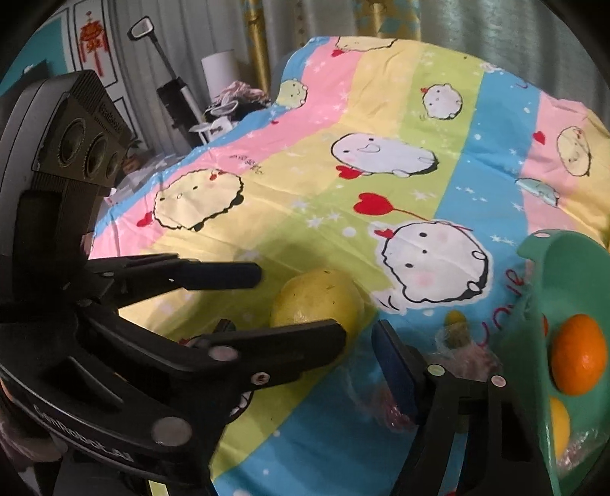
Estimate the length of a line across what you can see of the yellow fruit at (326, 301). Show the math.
Real size ≈ 4.8 cm
Edges: (278, 294), (363, 307)
Apparent size = sqrt((363 - 278)^2 + (307 - 294)^2) = 86 px
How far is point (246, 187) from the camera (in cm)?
28.4
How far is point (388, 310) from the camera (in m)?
0.158
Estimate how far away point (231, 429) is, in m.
0.115
